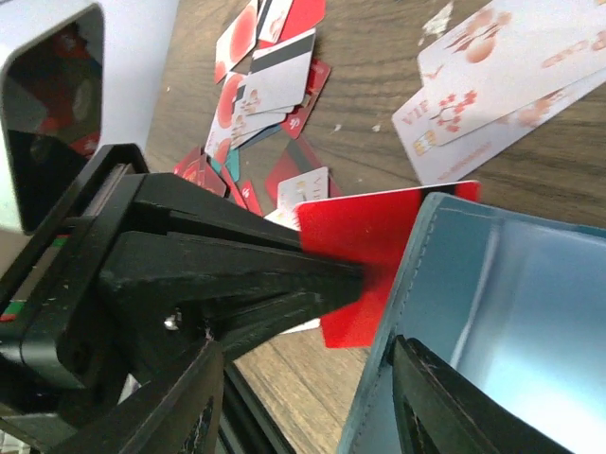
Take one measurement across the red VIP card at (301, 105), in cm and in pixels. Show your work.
Actual span ≈ 5.4 cm
Endpoints: (288, 133), (323, 62)
Span in the image = √((323 − 288)² + (133 − 62)²) = 79 px
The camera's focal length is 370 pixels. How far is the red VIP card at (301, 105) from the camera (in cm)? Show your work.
Depth = focal length × actual span / span in the image = 370 × 5.4 / 79 = 25.3 cm
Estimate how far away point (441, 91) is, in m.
0.176
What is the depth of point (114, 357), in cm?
11.5
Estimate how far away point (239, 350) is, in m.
0.135
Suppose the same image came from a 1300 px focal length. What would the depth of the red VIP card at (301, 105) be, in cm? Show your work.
Depth = focal length × actual span / span in the image = 1300 × 5.4 / 79 = 88.9 cm
